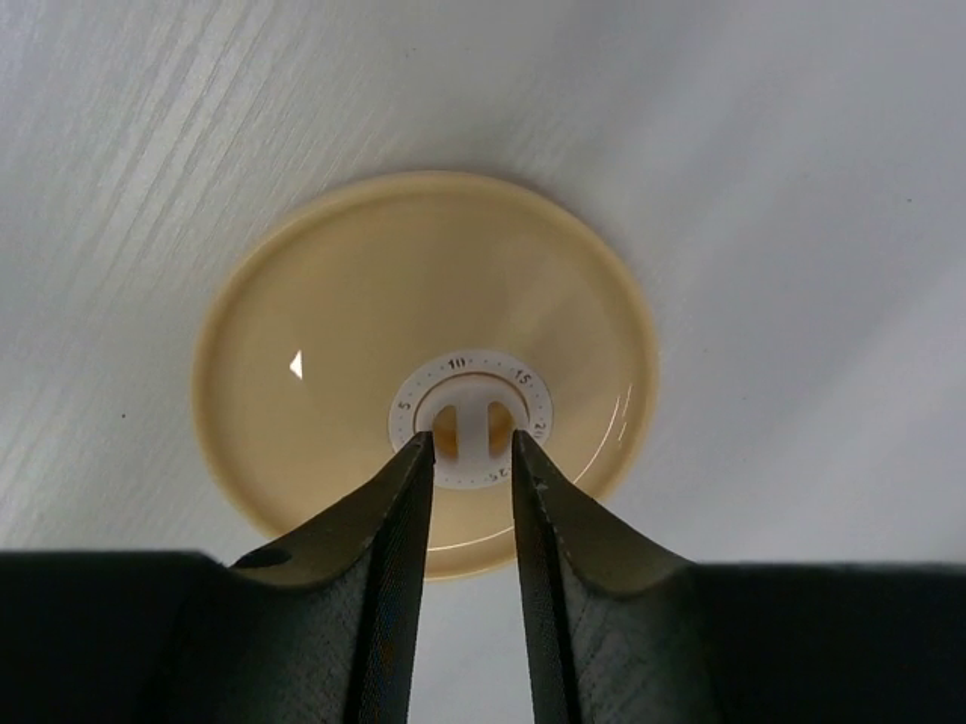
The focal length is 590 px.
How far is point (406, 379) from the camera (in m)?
0.151
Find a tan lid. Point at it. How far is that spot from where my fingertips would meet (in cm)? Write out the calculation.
Where the fingertips would meet: at (468, 447), depth ≈ 14.9 cm
Tan lid: at (408, 270), depth ≈ 13.6 cm
Ahead = object depth − fingertip depth = 13.6 − 14.9 = -1.3 cm
Right of the fingertips ≈ -1.3 cm
Down from the fingertips ≈ -4.2 cm
Straight-line distance = √(ahead² + right² + down²) = √((-1.3)² + (-1.3)² + (-4.2)²) = 4.6 cm
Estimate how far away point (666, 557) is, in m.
0.079
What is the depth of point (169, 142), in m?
0.122
